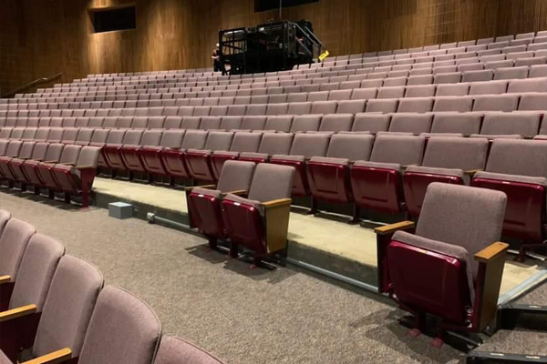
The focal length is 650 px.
<question>Seen from the camera, which is farther off, the auditorium seat near (447, 259) or pixel (366, 176)?
(a) the auditorium seat near (447, 259) (b) pixel (366, 176)</question>
<answer>b</answer>
<question>What's the range from the camera to the gray upholstered seat back near (68, 307)?
(a) 1.48 m (b) 2.85 m</question>
<answer>b</answer>
<question>Say the depth of the seat cushion near (441, 250).
(a) 2.08 m (b) 1.27 m (c) 3.39 m</question>
<answer>c</answer>
<question>Depth ordering question: the wooden armrest near (394, 227) in front of pixel (330, 258) relative to the camera?
(a) Yes (b) No</question>
<answer>a</answer>
<question>What is the depth value of pixel (338, 284)?
(a) 2.75 m (b) 1.75 m (c) 4.33 m</question>
<answer>c</answer>
<question>dist the wooden armrest near (394, 227) to the seat cushion near (441, 250)?
(a) 0.45 m (b) 0.11 m (c) 0.22 m</question>
<answer>a</answer>
<question>Depth of pixel (475, 306) from the viewer?
(a) 15.88 m (b) 5.60 m (c) 3.32 m (d) 9.43 m</question>
<answer>c</answer>
